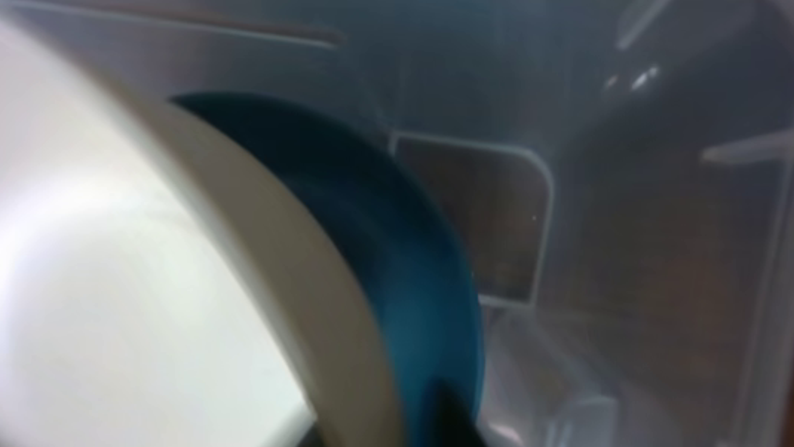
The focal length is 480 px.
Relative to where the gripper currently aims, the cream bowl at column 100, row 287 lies 8.1cm to the left and 0.3cm up.
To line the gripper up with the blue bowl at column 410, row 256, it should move 0.6cm to the right and 0.3cm up.
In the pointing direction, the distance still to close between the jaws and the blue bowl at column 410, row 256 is 6.4cm.
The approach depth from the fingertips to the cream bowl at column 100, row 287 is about 4.3cm.
